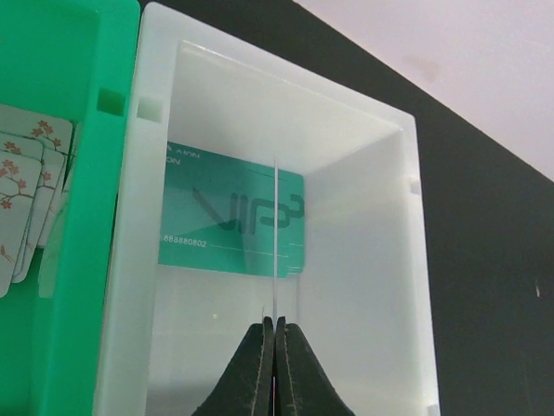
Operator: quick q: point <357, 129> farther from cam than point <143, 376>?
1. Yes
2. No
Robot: 1
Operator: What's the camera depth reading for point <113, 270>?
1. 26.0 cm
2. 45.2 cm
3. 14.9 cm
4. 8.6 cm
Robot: 4
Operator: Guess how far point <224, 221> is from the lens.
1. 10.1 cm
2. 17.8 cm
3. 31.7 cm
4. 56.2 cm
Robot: 2
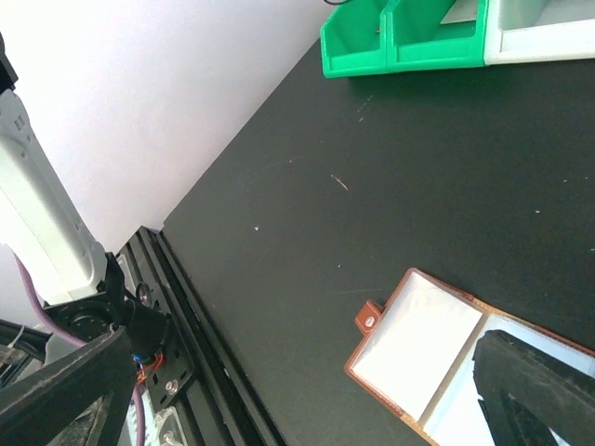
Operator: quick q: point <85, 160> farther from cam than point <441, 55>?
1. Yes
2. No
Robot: 1
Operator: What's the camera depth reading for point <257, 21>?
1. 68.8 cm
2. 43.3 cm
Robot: 1
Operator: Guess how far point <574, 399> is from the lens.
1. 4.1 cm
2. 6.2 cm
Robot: 2
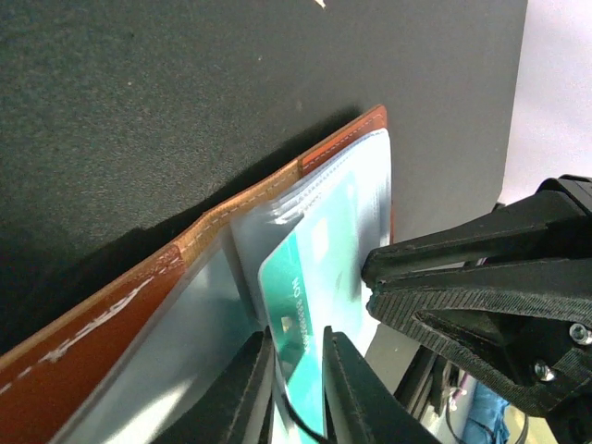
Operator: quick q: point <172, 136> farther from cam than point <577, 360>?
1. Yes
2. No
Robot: 2
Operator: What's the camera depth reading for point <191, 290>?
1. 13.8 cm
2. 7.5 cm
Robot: 2
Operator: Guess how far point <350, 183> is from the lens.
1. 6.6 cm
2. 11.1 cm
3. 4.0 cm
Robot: 2
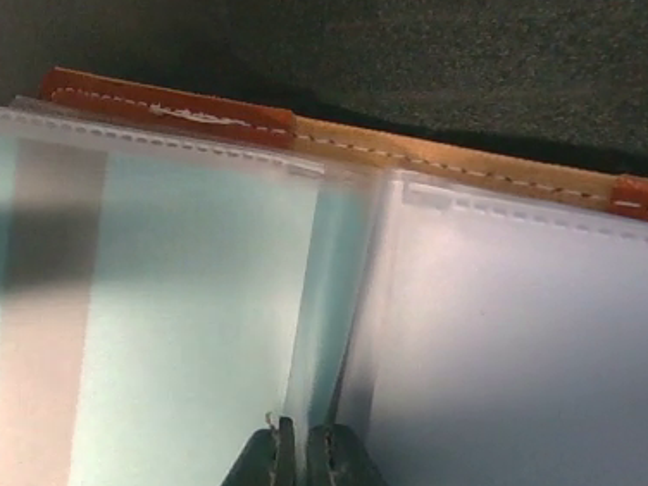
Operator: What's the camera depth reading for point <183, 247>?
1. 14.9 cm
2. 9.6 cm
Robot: 2
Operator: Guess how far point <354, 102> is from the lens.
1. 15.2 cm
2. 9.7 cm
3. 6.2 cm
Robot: 2
